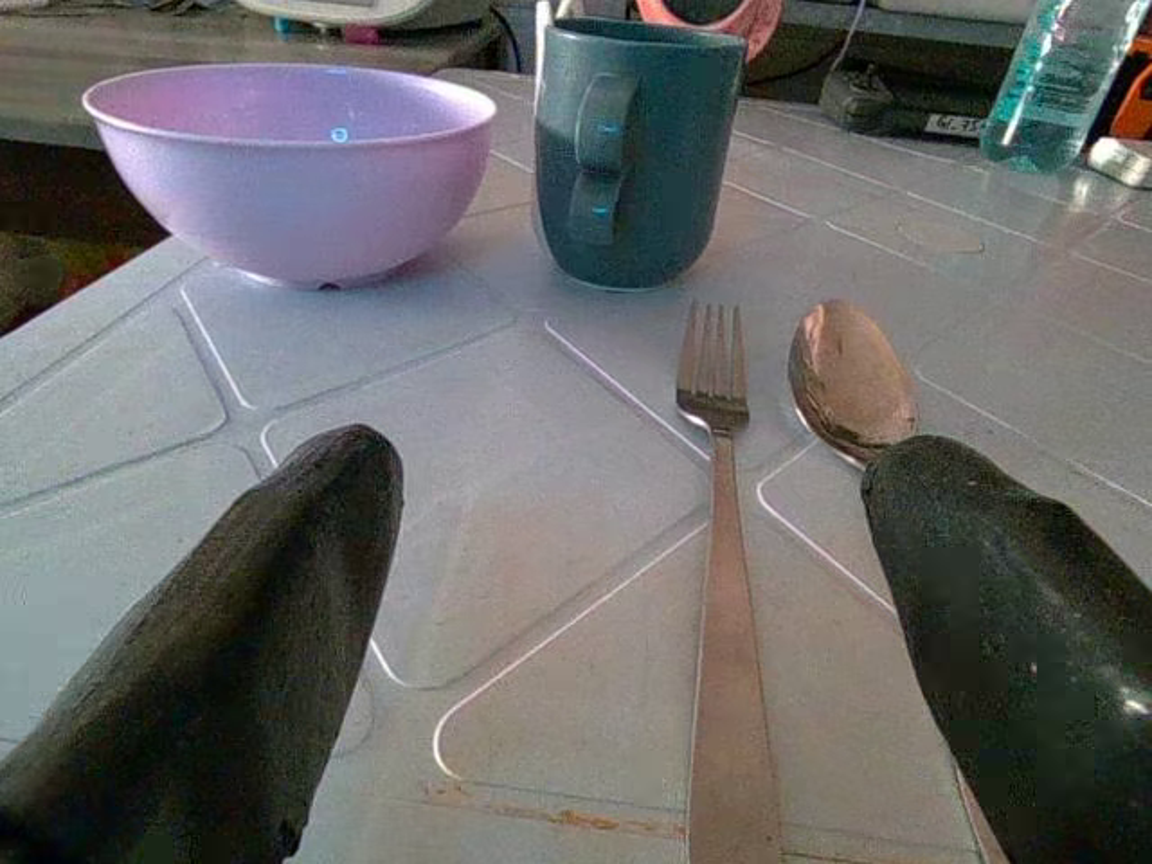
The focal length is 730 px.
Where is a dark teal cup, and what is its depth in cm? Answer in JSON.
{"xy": [638, 98], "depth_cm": 23.8}
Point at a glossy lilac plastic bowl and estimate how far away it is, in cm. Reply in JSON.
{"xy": [306, 175], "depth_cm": 21.8}
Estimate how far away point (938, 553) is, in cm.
8.2
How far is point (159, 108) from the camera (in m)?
0.272
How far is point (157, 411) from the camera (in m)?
0.200
